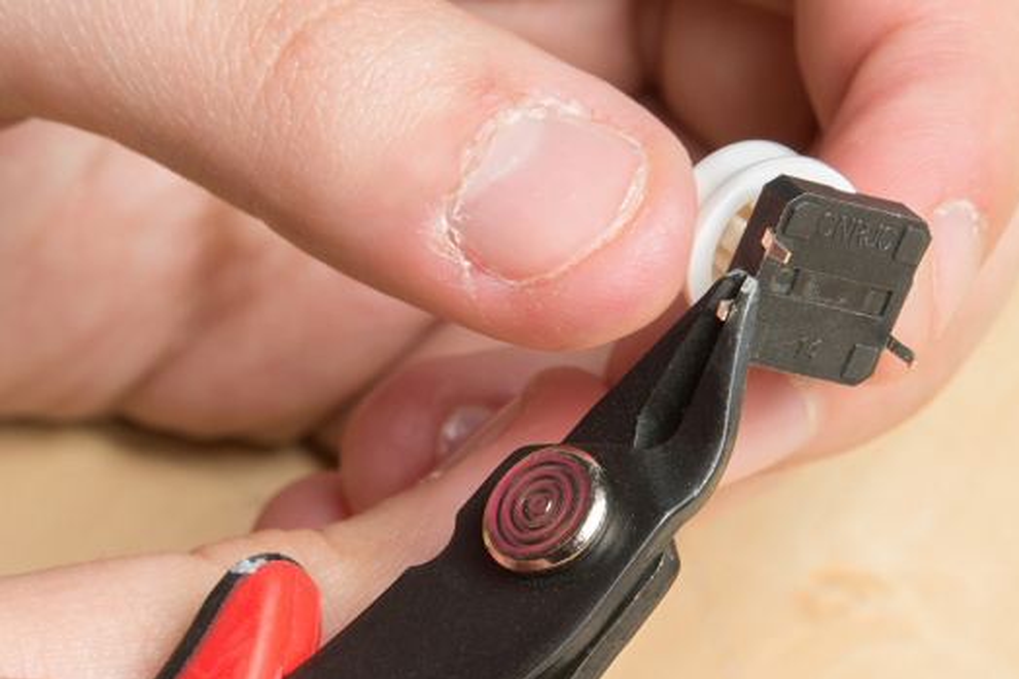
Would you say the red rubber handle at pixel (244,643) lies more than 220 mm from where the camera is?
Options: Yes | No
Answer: No
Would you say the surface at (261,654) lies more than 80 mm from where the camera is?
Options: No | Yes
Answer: Yes
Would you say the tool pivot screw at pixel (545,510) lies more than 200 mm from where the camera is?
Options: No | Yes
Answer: No
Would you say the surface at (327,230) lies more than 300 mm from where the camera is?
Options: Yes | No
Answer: No
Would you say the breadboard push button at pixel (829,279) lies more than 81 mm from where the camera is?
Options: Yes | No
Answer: Yes
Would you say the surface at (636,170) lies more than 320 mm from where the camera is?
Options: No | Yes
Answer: No
